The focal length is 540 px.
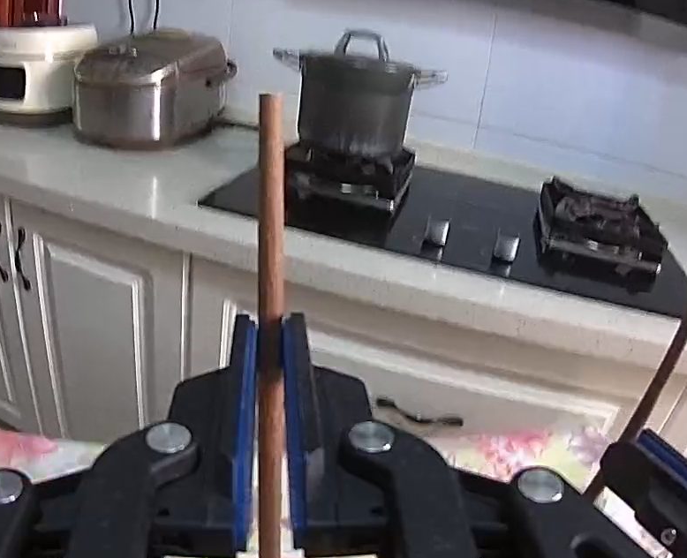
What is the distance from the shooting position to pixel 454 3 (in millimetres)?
1030

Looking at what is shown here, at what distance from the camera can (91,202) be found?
75.0 cm

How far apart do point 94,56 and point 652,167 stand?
1209 millimetres

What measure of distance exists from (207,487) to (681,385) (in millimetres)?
773

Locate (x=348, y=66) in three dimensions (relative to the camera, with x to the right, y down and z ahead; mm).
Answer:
(12, -324, 794)

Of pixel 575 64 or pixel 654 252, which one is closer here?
pixel 654 252

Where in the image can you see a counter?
(97, 184)

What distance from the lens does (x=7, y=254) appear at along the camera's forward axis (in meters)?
0.883

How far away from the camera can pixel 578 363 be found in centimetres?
67.4

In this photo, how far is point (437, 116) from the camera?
1.151m

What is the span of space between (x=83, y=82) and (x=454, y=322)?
795 millimetres

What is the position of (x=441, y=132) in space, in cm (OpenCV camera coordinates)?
(22.3, -31.7, 116.5)

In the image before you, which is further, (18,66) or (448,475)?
(18,66)

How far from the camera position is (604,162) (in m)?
1.100

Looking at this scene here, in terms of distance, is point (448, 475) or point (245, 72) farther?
point (245, 72)

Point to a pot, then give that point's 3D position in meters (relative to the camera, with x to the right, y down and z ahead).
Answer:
[358,100], at (0.026, -0.277, 0.820)

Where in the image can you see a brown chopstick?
(271, 237)

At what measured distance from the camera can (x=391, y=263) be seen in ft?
2.327

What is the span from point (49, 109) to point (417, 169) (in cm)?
79.5

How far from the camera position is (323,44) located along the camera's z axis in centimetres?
113.9
